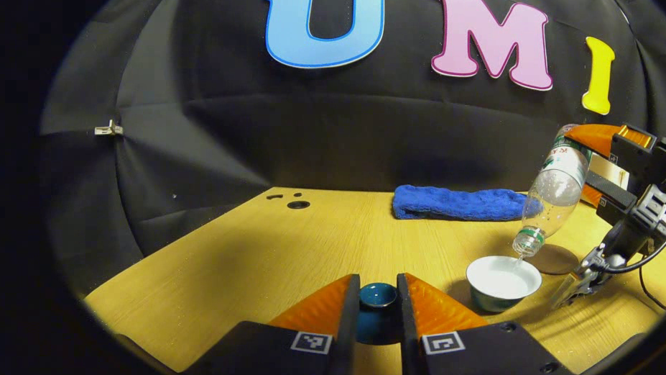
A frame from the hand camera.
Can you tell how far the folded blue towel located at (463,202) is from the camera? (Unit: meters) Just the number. 0.476
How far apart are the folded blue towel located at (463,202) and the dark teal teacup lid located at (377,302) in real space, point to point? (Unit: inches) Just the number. 18.0
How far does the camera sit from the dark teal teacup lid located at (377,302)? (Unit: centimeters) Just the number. 11.2
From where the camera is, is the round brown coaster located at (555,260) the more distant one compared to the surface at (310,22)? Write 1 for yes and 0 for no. 0
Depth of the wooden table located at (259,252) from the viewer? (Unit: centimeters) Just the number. 32.7
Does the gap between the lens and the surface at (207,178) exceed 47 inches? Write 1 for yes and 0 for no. 0
